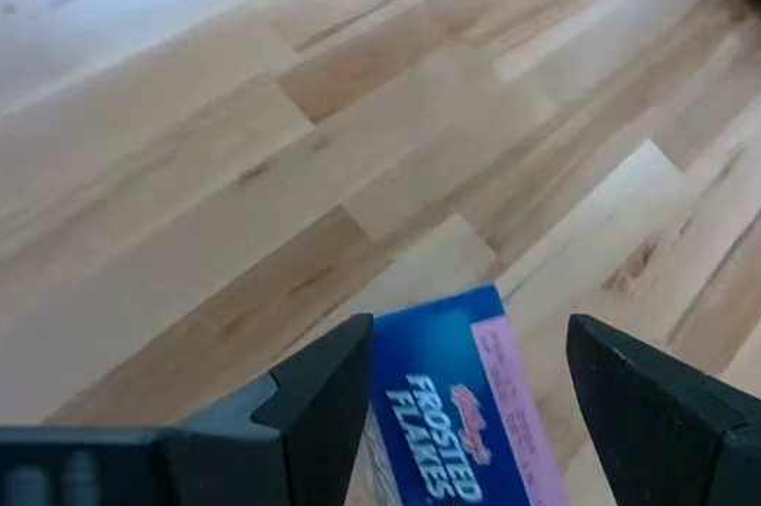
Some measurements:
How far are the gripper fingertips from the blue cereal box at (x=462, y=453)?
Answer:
Looks like 2.9 centimeters.
